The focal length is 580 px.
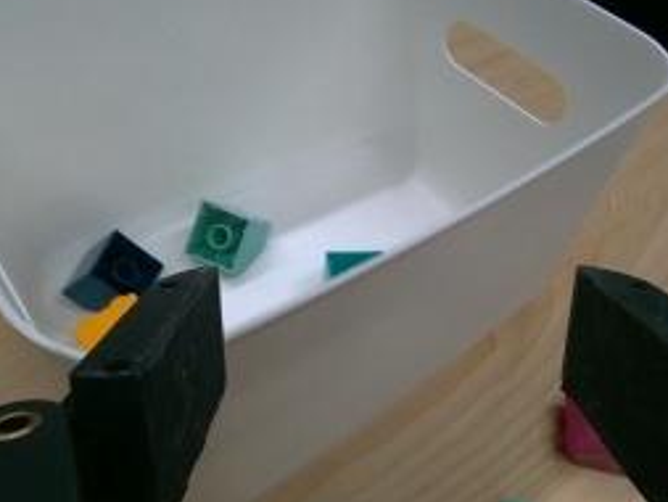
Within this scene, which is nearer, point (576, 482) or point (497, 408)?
point (576, 482)

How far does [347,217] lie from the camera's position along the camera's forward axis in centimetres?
35.6

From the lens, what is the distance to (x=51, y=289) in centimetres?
29.2

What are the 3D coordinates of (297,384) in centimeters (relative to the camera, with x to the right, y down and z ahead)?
(-1.1, 4.0, 17.2)

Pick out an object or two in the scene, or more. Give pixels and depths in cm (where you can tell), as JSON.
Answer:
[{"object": "navy brick", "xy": [122, 273], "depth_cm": 29.1}, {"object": "orange brick", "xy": [106, 318]}]

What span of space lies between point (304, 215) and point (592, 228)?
0.627 feet

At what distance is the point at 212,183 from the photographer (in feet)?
1.12

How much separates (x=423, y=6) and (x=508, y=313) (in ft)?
0.58

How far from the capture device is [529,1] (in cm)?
27.7

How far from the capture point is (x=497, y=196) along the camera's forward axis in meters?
0.17

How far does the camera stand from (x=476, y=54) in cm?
51.1

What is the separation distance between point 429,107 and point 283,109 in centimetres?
8.9

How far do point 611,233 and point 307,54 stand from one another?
8.95 inches

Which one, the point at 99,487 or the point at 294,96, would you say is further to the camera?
the point at 294,96

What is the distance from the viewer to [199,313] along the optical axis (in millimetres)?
89

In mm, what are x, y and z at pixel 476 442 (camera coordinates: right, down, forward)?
(69, 92, 271)

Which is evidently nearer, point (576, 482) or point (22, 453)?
point (22, 453)

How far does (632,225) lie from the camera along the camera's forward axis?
1.261ft
